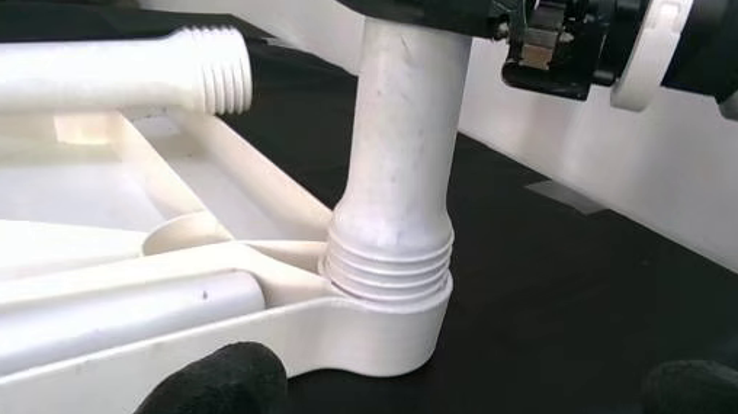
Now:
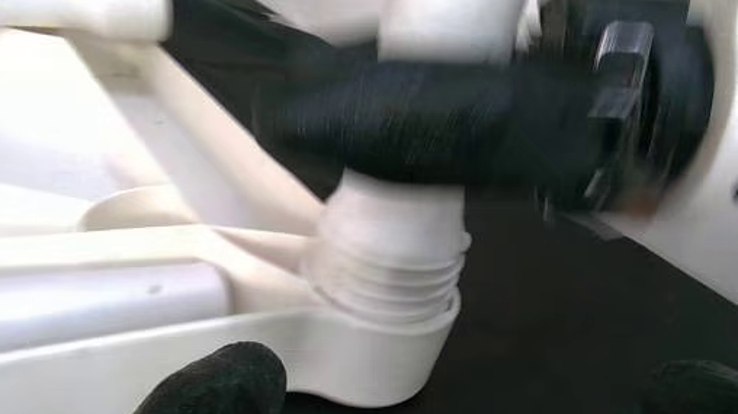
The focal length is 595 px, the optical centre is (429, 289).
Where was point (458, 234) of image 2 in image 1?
[444, 225]
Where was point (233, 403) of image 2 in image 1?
on the gripper
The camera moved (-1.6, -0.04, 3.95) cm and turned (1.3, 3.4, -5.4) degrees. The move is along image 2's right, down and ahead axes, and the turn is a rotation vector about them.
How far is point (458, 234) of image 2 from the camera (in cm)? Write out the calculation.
Match in image 1: (444, 225)
Lens distortion: small
Without the rotation = (444, 225) rotated by (-1.3, -3.4, 5.4) degrees = (414, 239)
Parallax in x = 414 - 458 = -44 px
Pixels from centre = 414 - 429 = -15 px
Depth = (focal length × move right - pixels from centre × move ahead) / parallax = (595 × (-1.6) - (-15) × 3.95) / (-44) = (-952 - (-59.25)) / (-44) = -892.75 / (-44) = 20.3 cm
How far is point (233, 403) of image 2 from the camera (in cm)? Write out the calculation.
Match in image 1: it moves with the camera, so can't triangulate
Depth ≈ 8.0 cm
